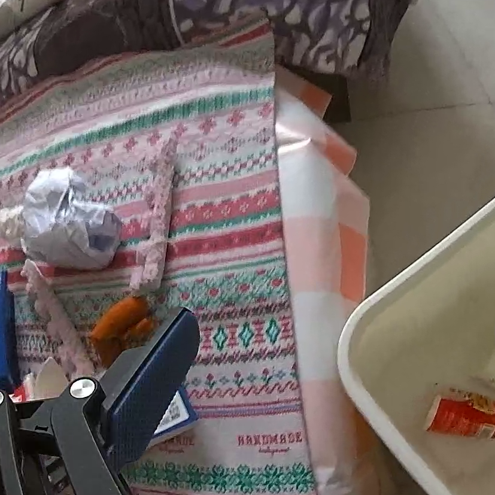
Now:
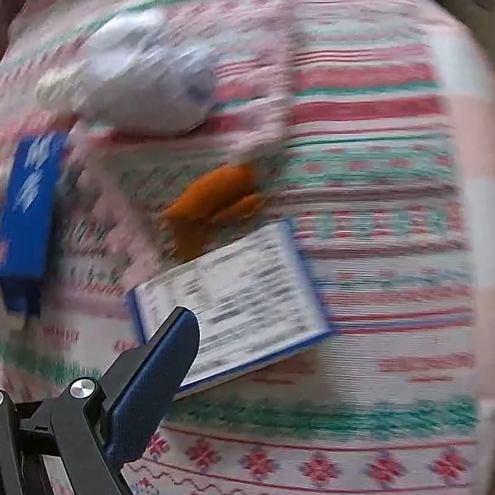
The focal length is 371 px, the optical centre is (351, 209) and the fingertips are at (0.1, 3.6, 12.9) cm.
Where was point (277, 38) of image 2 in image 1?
[160, 181]
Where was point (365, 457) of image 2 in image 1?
out of view
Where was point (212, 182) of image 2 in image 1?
[119, 311]
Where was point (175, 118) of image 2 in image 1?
[90, 260]
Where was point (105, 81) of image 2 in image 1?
[38, 234]
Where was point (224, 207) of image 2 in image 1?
[129, 328]
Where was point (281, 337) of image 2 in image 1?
[165, 421]
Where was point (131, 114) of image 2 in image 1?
[60, 258]
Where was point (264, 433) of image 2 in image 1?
[171, 485]
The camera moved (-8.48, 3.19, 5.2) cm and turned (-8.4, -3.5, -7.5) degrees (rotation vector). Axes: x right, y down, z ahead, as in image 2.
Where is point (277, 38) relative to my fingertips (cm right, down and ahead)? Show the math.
In image 1: (160, 181)
Lens distortion: too large to triangulate
Depth ≈ 22.6 cm
Right of the camera ≈ -4.9 cm
Down from the camera ≈ -11.5 cm
Offset = (right, down, depth) − fingertips = (-4.9, -11.5, 22.6) − (0.1, 3.6, 12.9) = (-5.0, -15.1, 9.7) cm
Would the fingertips close on that exact spot? no
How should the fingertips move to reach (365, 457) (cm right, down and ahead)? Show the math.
In image 1: out of view, so can't triangulate
Depth ≈ 13.7 cm
Right of the camera ≈ 0.6 cm
Down from the camera ≈ 11.0 cm
Offset = (right, down, depth) − fingertips = (0.6, 11.0, 13.7) − (0.1, 3.6, 12.9) = (0.5, 7.4, 0.8) cm
Would the fingertips close on that exact spot? no
